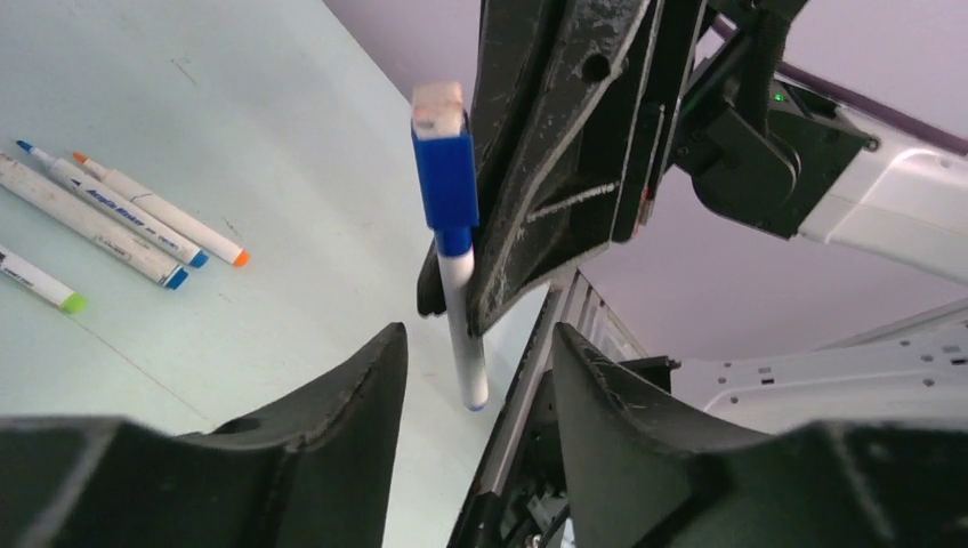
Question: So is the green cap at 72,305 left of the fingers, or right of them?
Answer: left

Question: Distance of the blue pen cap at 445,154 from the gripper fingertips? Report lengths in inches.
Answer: 2.6 inches

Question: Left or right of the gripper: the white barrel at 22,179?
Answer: left

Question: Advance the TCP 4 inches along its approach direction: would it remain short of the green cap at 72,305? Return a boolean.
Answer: false

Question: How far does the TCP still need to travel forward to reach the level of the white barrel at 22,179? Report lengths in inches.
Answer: 4.8 inches

